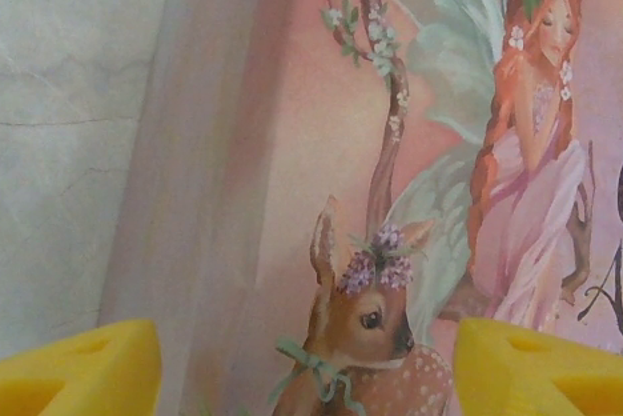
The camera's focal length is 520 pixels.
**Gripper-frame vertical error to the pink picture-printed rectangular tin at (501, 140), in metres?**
up by 0.021 meters

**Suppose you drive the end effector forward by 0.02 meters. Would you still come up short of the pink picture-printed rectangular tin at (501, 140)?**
yep

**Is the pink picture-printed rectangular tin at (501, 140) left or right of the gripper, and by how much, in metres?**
right by 0.045 meters

